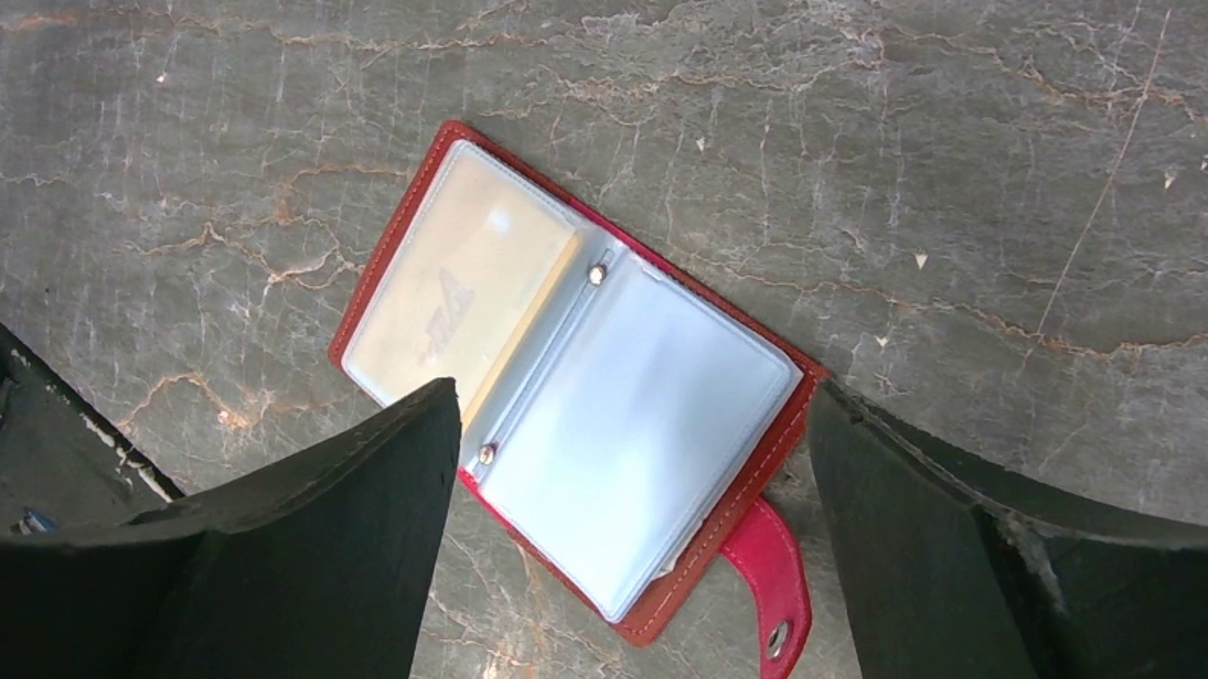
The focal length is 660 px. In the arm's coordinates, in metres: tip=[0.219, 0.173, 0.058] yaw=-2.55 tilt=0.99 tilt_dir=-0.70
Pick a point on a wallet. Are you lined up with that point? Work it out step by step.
Wallet: pixel (635, 396)
Going straight down, the gripper lands at: (693, 380)
Gap right in the picture ≈ -0.018 m
Gap up in the picture ≈ -0.006 m
Picture right, in the arm's axes = (cos(yaw), sin(yaw)) = (cos(-2.55), sin(-2.55)) = (-0.830, -0.558)
Picture up, in the arm's axes = (-sin(yaw), cos(yaw)) = (0.558, -0.830)
Move = gap right * picture right + gap up * picture up = -0.018 * (-0.830, -0.558) + (-0.006) * (0.558, -0.830) = (0.012, 0.015) m
New position = tip + move = (0.219, 0.173) + (0.012, 0.015) = (0.231, 0.188) m
Length of the move = sqrt(0.012^2 + 0.015^2) = 0.019 m
Lined up (within 0.02 m)? 0.019 < 0.02, so yes
